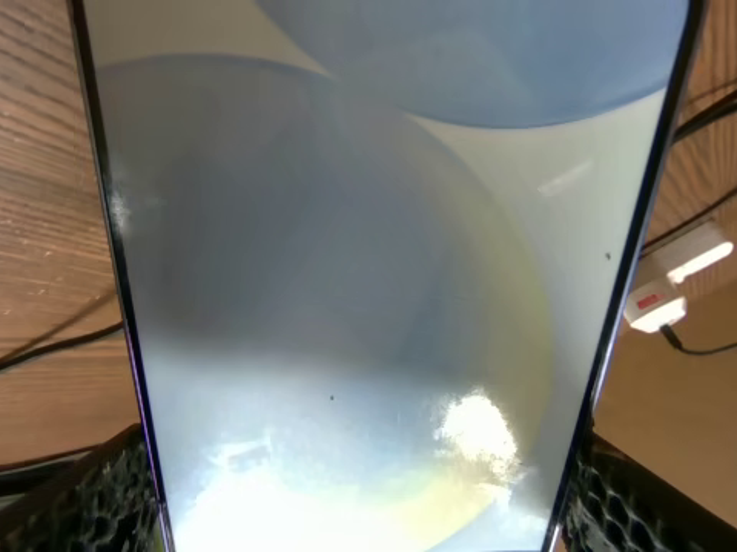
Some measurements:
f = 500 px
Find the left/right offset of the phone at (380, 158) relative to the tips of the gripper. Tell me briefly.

Estimate: 2 mm right.

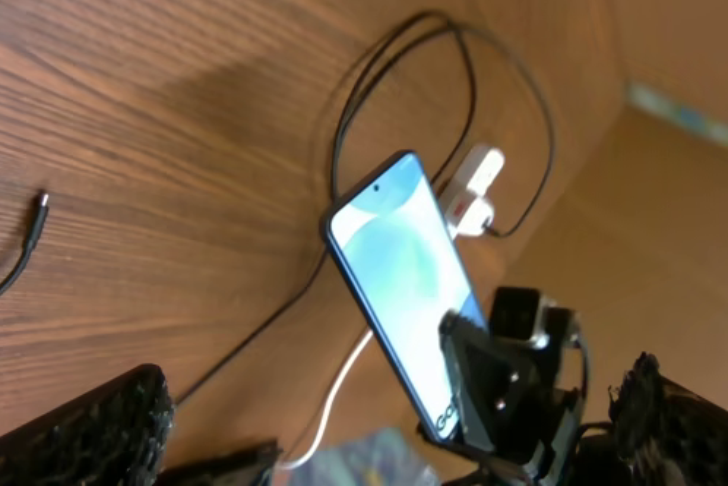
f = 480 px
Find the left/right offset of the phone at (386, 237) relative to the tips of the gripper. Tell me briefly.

Estimate: 8 mm left.

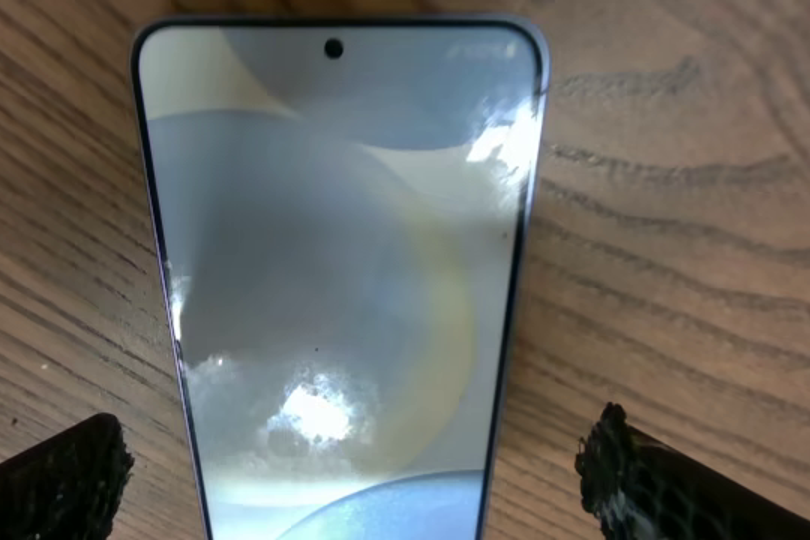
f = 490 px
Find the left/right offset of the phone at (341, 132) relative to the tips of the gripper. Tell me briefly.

Estimate: 4 mm left.

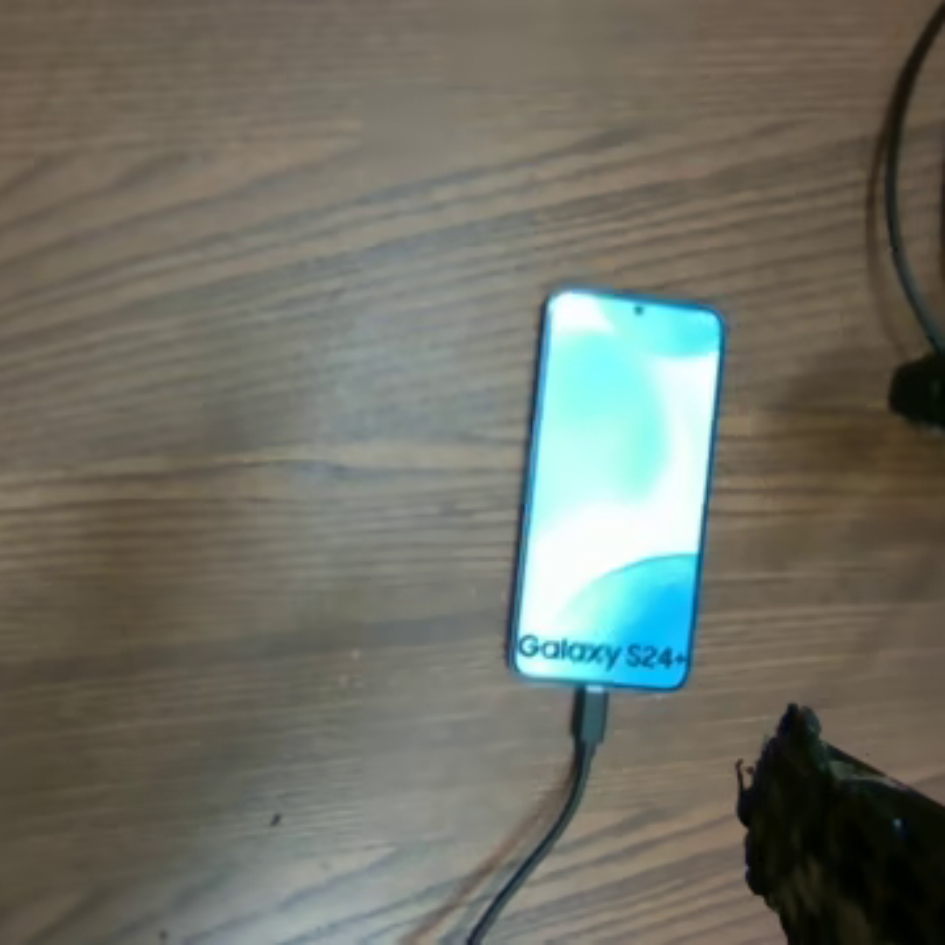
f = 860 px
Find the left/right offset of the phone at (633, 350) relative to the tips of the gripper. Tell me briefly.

Estimate: 108 mm right.

